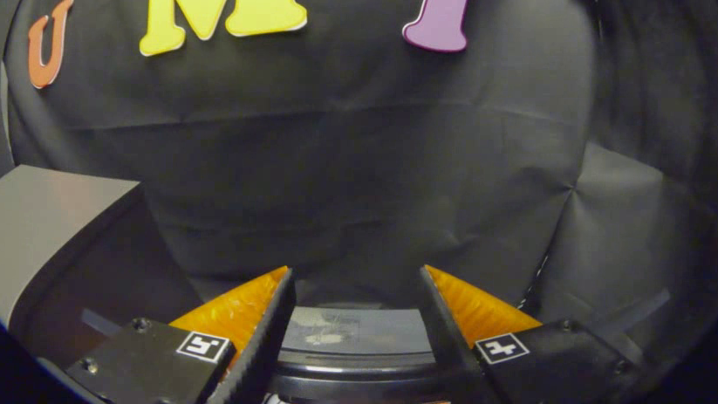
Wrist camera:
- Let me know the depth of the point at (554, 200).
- About 52 cm from the camera.
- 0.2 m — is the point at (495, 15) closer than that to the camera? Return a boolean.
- false
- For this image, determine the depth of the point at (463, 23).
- It's roughly 43 cm from the lens.
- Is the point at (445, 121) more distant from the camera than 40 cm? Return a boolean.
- true
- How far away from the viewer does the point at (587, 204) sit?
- The camera is 44 cm from the point at (587, 204).
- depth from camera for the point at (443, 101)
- 53 cm from the camera.
